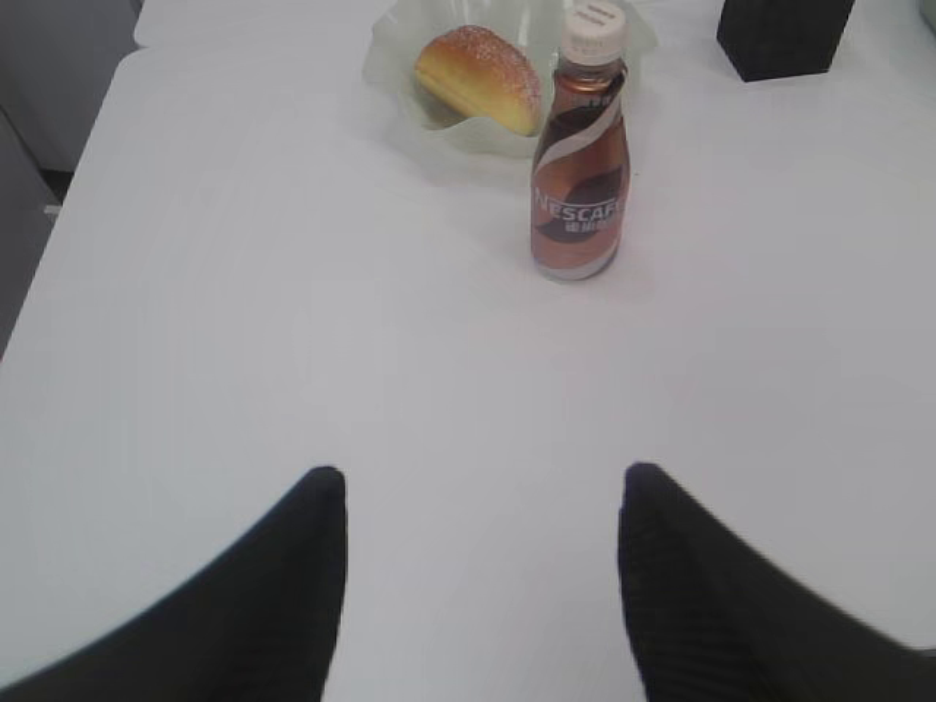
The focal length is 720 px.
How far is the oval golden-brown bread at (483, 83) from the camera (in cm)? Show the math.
Physical size ~ 5.8 cm
Opposite edges: (463, 114), (510, 46)
Size in pixels = sqrt((510 - 463)**2 + (114 - 46)**2) = 83 px
Depth = focal length * physical size / size in pixels = 720 * 5.8 / 83 = 50.3 cm
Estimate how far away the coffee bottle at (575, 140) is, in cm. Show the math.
Physical size ~ 4.7 cm
Opposite edges: (541, 138), (626, 143)
Size in pixels = sqrt((626 - 541)**2 + (143 - 138)**2) = 85 px
Depth = focal length * physical size / size in pixels = 720 * 4.7 / 85 = 39.8 cm
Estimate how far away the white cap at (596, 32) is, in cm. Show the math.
Physical size ~ 2.9 cm
Opposite edges: (564, 31), (624, 34)
Size in pixels = sqrt((624 - 564)**2 + (34 - 31)**2) = 60 px
Depth = focal length * physical size / size in pixels = 720 * 2.9 / 60 = 34.8 cm
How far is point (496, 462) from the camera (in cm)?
39.2
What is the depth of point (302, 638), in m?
0.09
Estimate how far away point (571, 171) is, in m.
0.40
